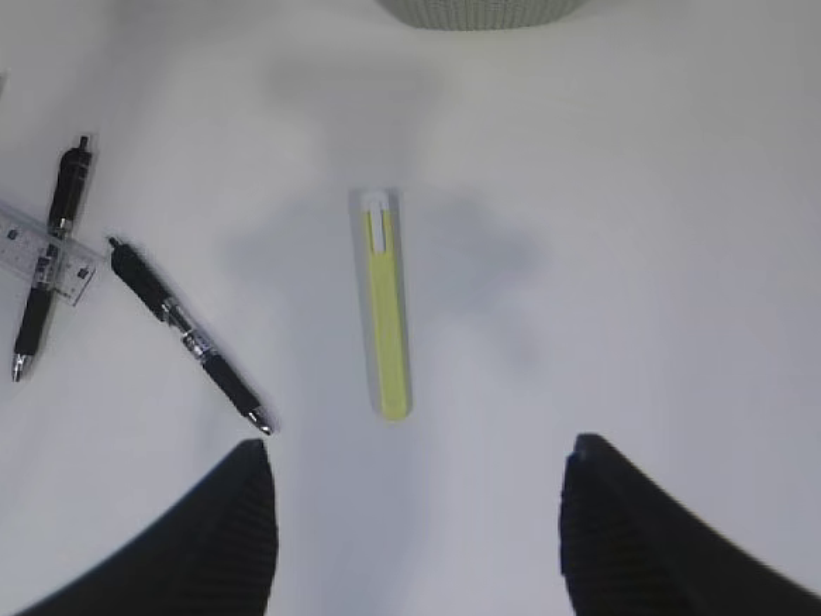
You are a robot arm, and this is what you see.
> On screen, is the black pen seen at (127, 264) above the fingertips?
yes
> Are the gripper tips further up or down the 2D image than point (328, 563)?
up
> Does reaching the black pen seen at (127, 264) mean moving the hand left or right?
left
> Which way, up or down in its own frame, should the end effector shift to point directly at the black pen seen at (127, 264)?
down
